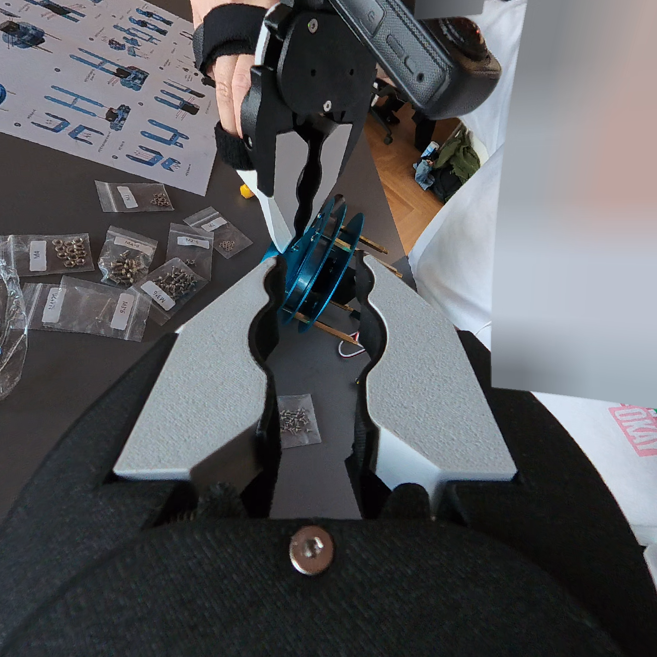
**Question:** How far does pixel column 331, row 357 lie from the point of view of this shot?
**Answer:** approximately 365mm

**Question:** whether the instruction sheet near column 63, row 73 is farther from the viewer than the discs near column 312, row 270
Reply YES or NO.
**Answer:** YES

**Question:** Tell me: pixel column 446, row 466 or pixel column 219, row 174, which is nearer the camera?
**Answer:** pixel column 446, row 466

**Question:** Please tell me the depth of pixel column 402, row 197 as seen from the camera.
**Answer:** approximately 2787mm

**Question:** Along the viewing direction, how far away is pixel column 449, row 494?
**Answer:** approximately 66mm

